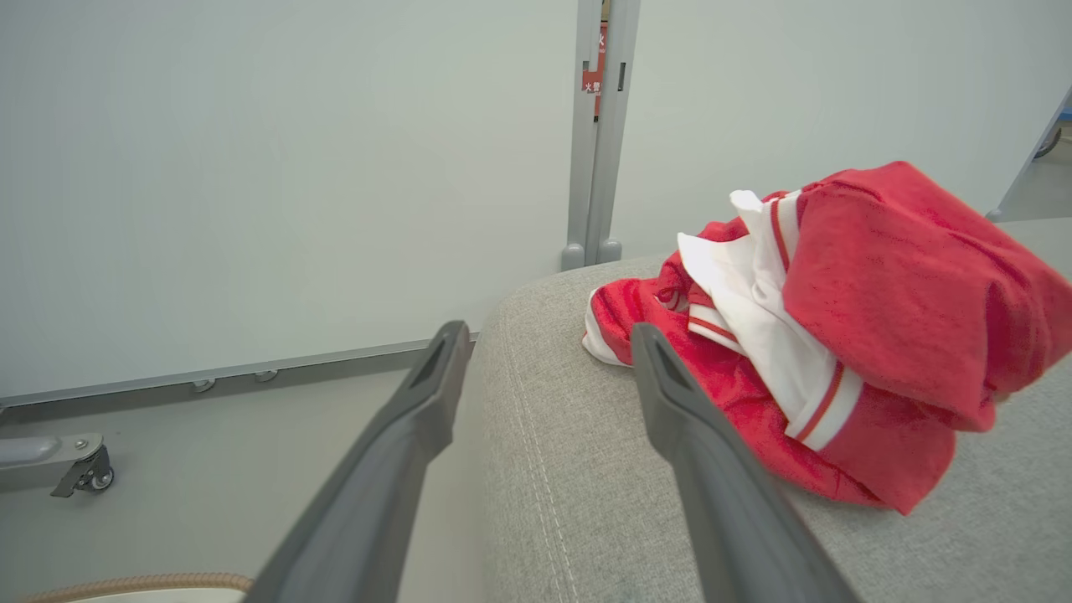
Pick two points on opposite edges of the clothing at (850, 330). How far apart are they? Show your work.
Actual size: about 16.8 cm
Edge pixels: (707, 227), (987, 429)
Apparent size = sqrt((987 - 707)^2 + (429 - 227)^2) = 345 px
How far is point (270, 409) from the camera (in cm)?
68.5
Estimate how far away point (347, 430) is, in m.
0.652
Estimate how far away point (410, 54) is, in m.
0.481
